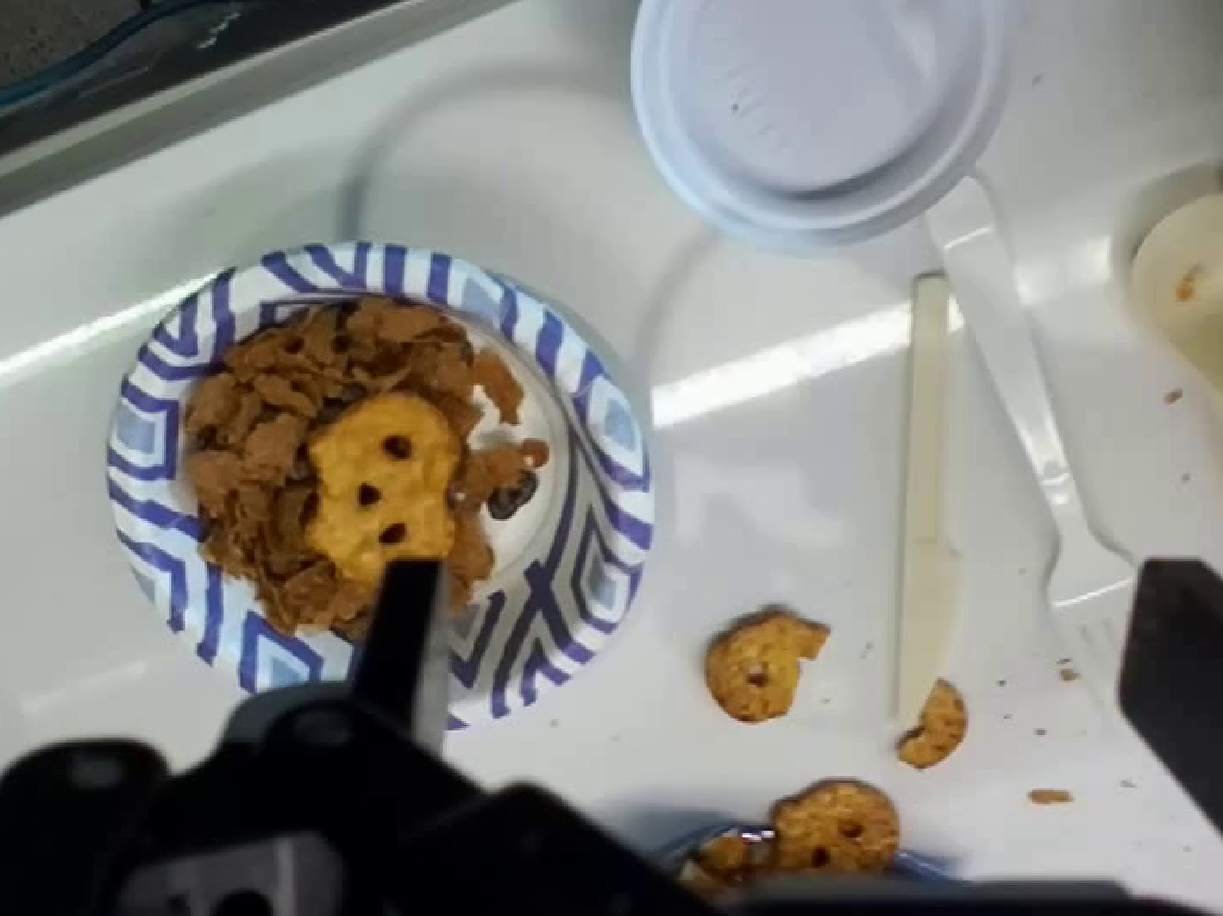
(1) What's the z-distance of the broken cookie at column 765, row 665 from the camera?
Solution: 39.7 centimeters.
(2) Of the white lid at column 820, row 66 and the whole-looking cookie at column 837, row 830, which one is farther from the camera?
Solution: The whole-looking cookie.
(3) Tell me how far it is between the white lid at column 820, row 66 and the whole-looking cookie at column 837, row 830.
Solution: 24.6 centimeters.
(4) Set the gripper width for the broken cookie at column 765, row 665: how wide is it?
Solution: 3.1 centimeters.
